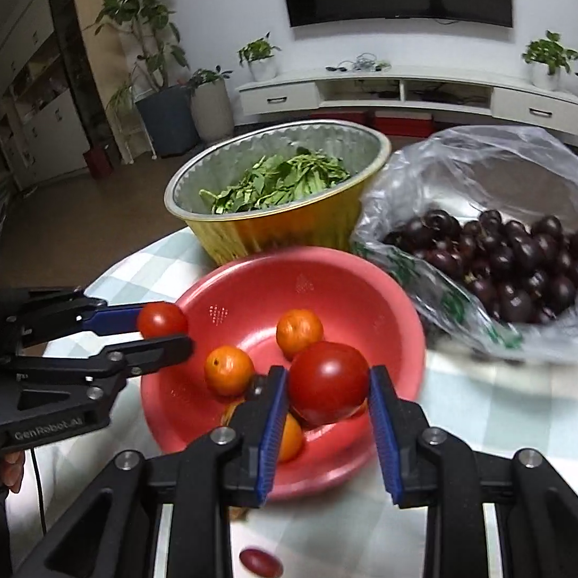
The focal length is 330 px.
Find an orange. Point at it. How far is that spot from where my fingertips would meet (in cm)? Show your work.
Where the fingertips would meet: pixel (329, 382), depth ≈ 12.9 cm
Orange: pixel (300, 328), depth ≈ 24.8 cm
Ahead = object depth - fingertip depth = 24.8 - 12.9 = 11.9 cm
Right of the fingertips ≈ -2.1 cm
Down from the fingertips ≈ -0.9 cm
Distance = √(ahead² + right² + down²) = √(11.9² + (-2.1)² + (-0.9)²) = 12.1 cm
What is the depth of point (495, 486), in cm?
6.1
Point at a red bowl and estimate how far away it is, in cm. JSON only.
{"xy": [235, 306], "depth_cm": 27.6}
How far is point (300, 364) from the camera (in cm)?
11.6
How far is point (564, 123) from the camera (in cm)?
120.5
